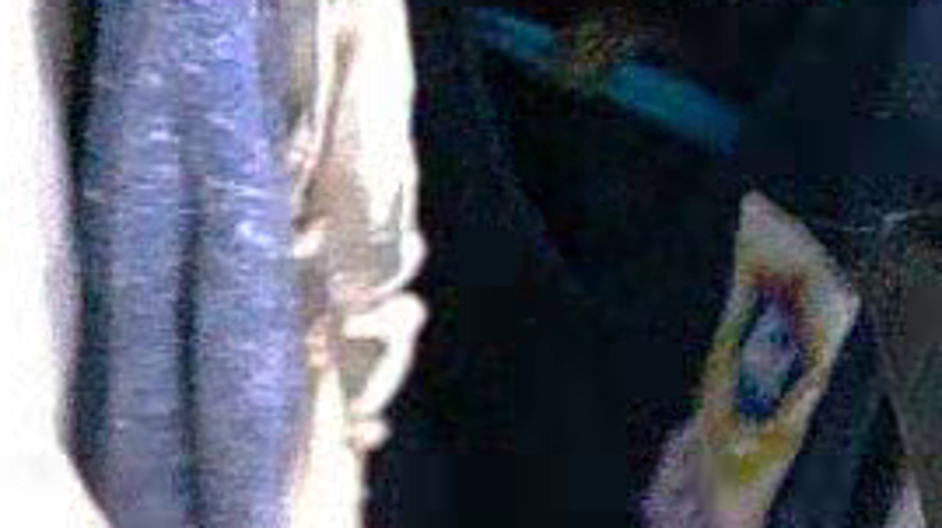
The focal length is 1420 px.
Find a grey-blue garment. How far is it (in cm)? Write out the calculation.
Location: (187, 277)
Opposite edges: (77, 249), (291, 252)
Size in the image = √((291 - 77)² + (252 - 249)²) = 214 px
Real size ≈ 2.8 cm
Distance = focal length · real size / size in the image = 1420 · 2.8 / 214 = 18.6 cm
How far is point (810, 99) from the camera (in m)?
0.285
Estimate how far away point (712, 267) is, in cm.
29.8
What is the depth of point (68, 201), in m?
0.192
